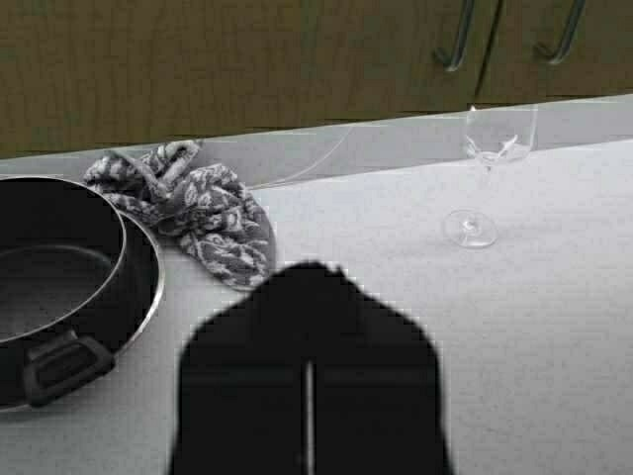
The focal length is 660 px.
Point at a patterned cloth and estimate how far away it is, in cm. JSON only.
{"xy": [198, 214], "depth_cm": 76.8}
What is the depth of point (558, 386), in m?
0.68
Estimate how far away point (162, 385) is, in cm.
65.7
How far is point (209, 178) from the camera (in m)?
0.80
